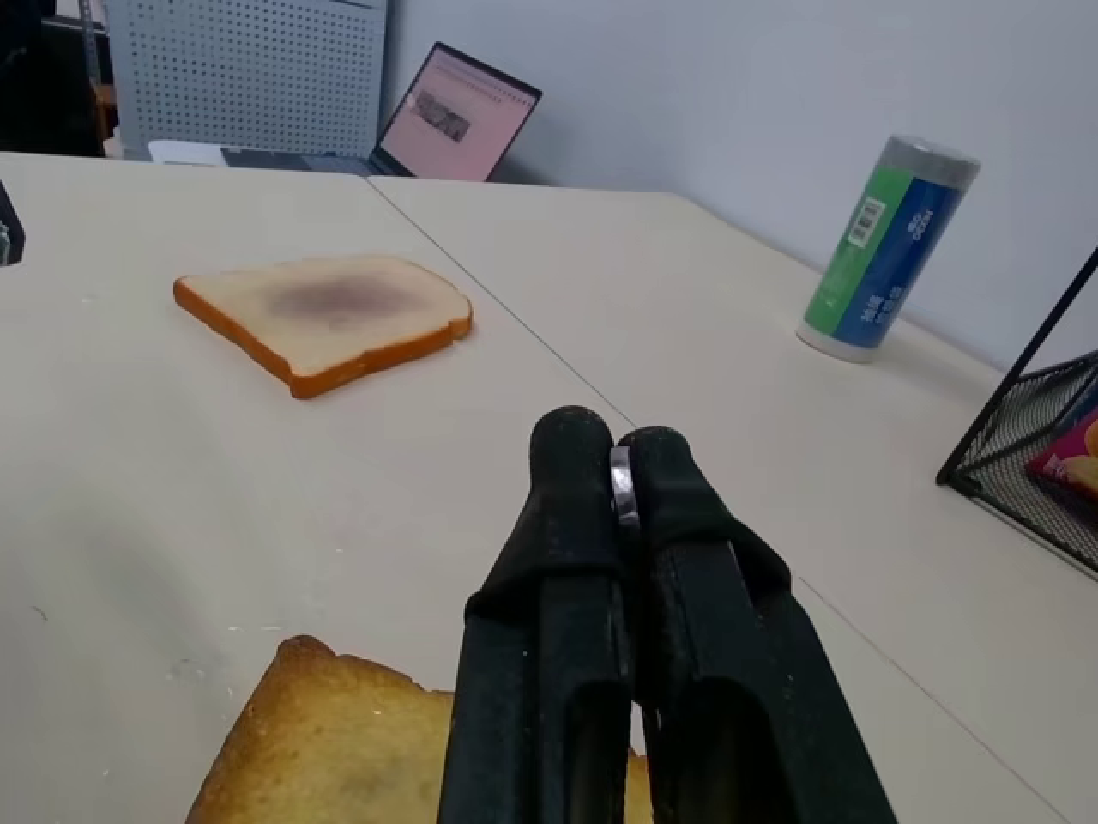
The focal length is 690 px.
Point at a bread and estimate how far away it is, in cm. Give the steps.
Location: (321, 321)
Opposite edges: (230, 339), (470, 305)
Apparent size = sqrt((470 - 230)**2 + (339 - 305)**2) = 242 px
Actual size ~ 12.6 cm
Depth = focal length * actual size / apparent size = 690 * 12.6 / 242 = 35.9 cm
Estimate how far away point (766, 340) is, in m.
0.477
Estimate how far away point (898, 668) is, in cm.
24.1
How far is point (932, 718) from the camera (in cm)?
22.6
